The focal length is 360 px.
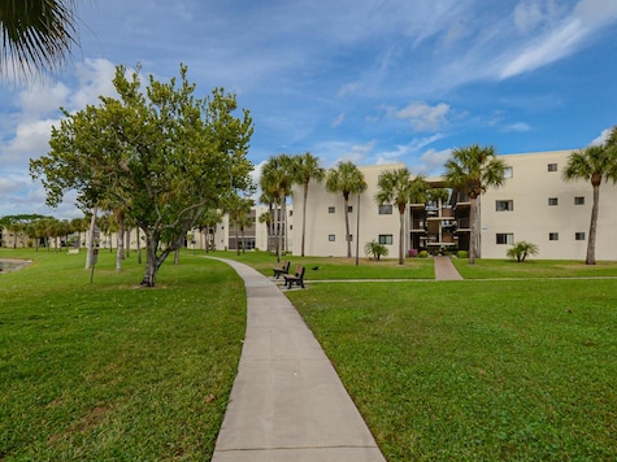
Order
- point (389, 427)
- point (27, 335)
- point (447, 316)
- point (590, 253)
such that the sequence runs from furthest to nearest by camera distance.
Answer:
1. point (590, 253)
2. point (447, 316)
3. point (27, 335)
4. point (389, 427)

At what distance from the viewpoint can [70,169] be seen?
43.2ft

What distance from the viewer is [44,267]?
2938cm

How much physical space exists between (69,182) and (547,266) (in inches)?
1182

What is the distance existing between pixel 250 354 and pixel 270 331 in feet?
5.62

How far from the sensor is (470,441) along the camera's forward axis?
3614mm

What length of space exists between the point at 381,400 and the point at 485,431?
3.68 feet

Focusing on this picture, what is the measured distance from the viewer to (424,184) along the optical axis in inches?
1321

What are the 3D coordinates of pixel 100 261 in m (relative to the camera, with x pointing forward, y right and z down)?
(34.16, -20.51, 3.00)

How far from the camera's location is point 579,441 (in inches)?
147

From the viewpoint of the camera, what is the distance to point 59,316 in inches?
351

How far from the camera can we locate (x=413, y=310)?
10.5m

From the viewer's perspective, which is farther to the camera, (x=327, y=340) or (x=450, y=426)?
(x=327, y=340)

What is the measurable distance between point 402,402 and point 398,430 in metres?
0.70

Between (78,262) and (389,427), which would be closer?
(389,427)

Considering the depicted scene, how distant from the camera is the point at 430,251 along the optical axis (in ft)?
143

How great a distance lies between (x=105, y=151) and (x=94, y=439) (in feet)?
41.6

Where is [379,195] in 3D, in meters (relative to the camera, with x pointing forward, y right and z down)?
(33.93, 6.35, -3.24)

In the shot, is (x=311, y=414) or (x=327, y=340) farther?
(x=327, y=340)

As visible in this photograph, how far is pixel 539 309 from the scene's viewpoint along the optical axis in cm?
1083

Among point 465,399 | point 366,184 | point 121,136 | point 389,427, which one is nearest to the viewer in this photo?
point 389,427

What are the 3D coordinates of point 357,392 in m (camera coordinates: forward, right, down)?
(4.72, 0.61, 2.08)

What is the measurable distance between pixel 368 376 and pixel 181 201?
11665 mm
